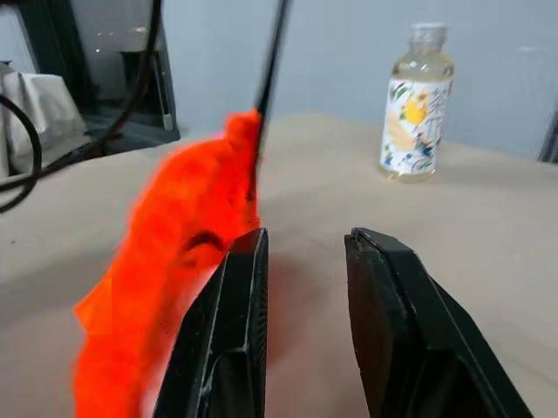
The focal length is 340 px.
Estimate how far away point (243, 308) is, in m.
0.063
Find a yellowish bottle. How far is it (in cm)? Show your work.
Position in the image: (417, 104)
Endpoints: (401, 179), (432, 22)
Apparent span = √((432 - 401)² + (179 - 22)²) = 160 px
Real span ≈ 17.3 cm
Depth = focal length · real span / apparent span = 340 · 17.3 / 160 = 36.8 cm
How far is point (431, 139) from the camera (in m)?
0.384
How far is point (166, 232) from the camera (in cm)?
12.0
